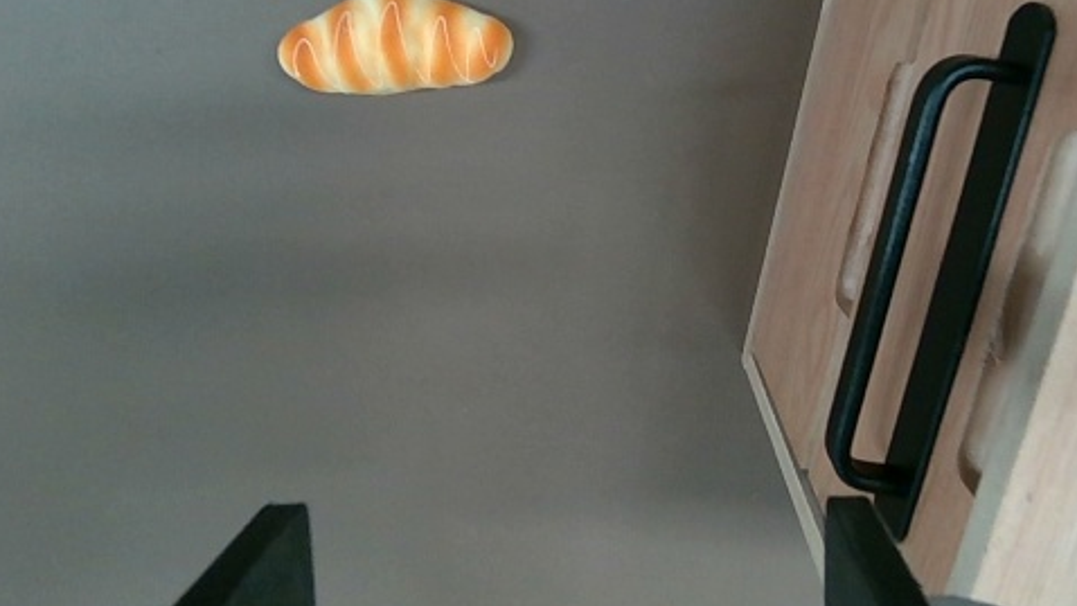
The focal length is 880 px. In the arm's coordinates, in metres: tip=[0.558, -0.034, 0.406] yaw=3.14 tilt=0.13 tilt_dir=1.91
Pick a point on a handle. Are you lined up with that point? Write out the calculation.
Handle: at (1015, 77)
Going straight down, the gripper lands at: (576, 93)
Offset right in the picture: about 0.148 m
Offset up in the picture: about 0.050 m
Picture right, in the arm's axes = (cos(yaw), sin(yaw)) = (cos(3.14), sin(3.14)) = (-1.000, 0.002)
Picture up, in the arm's axes = (-sin(yaw), cos(yaw)) = (-0.002, -1.000)
Move = offset right * picture right + offset up * picture up = 0.148 * (-1.000, 0.002) + 0.050 * (-0.002, -1.000) = (-0.148, -0.050) m
Target = tip + move = (0.558, -0.034) + (-0.148, -0.050) = (0.410, -0.084) m
Length of the move = sqrt((-0.148)^2 + (-0.050)^2) = 0.156 m
Lined up (within 0.02 m)? 0.156 >= 0.02, so no
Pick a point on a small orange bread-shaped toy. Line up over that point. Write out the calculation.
Small orange bread-shaped toy: at (393, 39)
Going straight down, the gripper lands at: (576, 93)
Offset right in the picture: about -0.105 m
Offset up in the picture: about 0.040 m
Picture right, in the arm's axes = (cos(yaw), sin(yaw)) = (cos(3.14), sin(3.14)) = (-1.000, 0.002)
Picture up, in the arm's axes = (-sin(yaw), cos(yaw)) = (-0.002, -1.000)
Move = offset right * picture right + offset up * picture up = -0.105 * (-1.000, 0.002) + 0.040 * (-0.002, -1.000) = (0.105, -0.040) m
Target = tip + move = (0.558, -0.034) + (0.105, -0.040) = (0.663, -0.074) m
Length of the move = sqrt(0.105^2 + (-0.040)^2) = 0.112 m
Lined up to begin with (within 0.02 m)? 0.112 >= 0.02, so no
